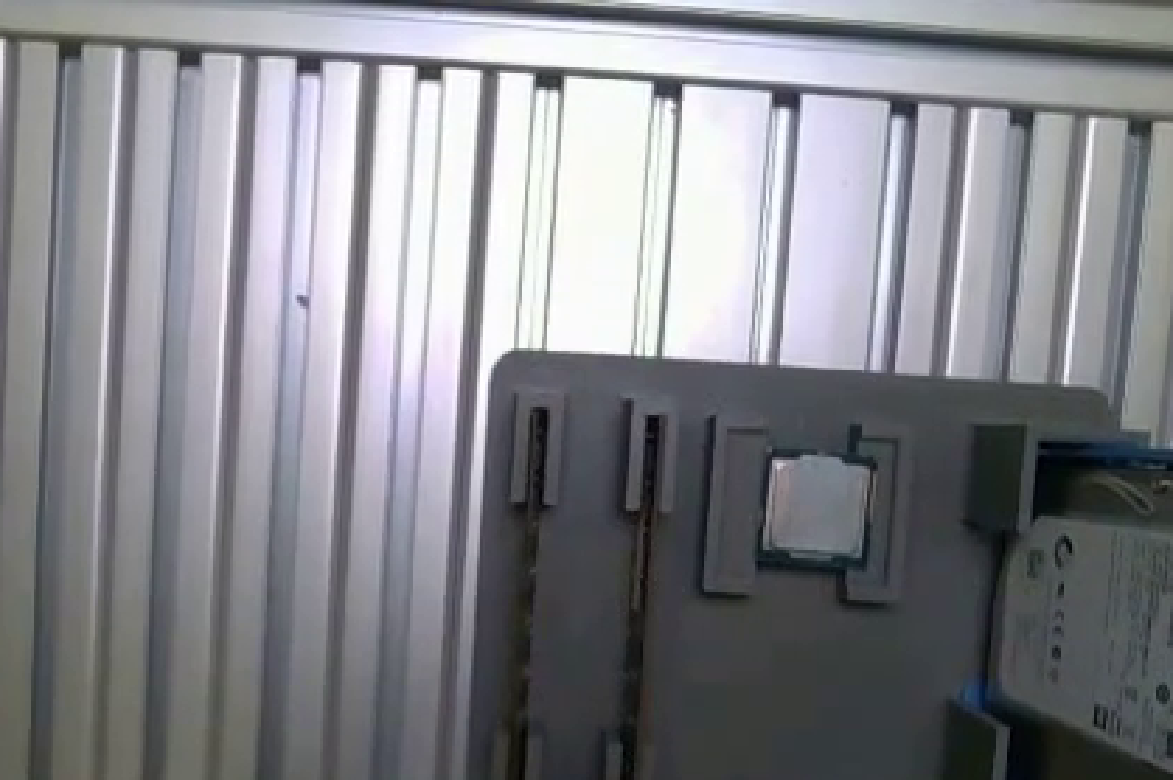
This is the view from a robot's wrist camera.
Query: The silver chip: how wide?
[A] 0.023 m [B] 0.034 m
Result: B
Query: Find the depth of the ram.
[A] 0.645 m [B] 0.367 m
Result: B
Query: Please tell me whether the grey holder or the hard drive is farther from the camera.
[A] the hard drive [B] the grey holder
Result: B
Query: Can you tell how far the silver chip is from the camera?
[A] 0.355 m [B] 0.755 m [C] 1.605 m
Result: A
